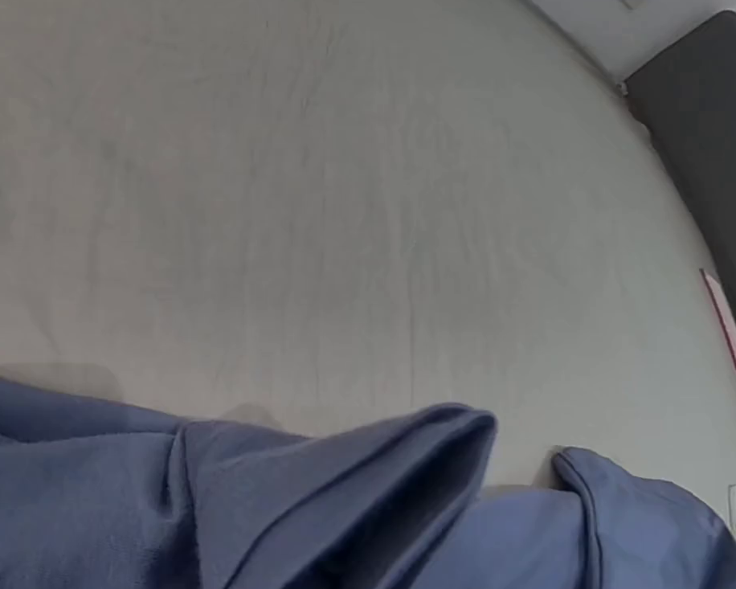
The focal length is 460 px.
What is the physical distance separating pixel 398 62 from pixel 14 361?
32.2cm

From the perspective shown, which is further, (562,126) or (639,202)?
(639,202)

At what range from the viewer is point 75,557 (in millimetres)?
82

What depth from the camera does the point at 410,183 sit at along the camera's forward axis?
250mm

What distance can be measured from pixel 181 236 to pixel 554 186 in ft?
1.114

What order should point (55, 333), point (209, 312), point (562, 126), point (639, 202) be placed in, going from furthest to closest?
point (639, 202) > point (562, 126) > point (209, 312) > point (55, 333)

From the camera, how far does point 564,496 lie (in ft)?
0.631

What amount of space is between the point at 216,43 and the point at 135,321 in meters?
0.174

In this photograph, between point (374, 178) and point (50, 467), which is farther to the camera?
point (374, 178)

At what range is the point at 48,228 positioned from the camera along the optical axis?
127 millimetres

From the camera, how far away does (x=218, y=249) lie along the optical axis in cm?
16.0

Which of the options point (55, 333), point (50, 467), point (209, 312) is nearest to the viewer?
point (50, 467)

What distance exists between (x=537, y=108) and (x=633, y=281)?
0.219 meters

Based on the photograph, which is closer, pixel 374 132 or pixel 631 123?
pixel 374 132

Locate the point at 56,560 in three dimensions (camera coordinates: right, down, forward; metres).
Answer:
(-0.076, 0.060, 0.079)

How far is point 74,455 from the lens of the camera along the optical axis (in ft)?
0.309

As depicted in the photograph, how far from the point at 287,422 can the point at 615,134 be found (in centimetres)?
83.9

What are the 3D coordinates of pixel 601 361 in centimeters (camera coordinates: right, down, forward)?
(16.6, 4.0, 29.7)

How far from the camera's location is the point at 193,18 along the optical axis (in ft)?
0.737

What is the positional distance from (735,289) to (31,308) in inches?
47.28

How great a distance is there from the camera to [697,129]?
101.8cm

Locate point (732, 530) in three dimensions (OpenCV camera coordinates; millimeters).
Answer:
(455, 249, 388)

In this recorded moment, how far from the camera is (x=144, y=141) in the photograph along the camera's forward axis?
166 millimetres
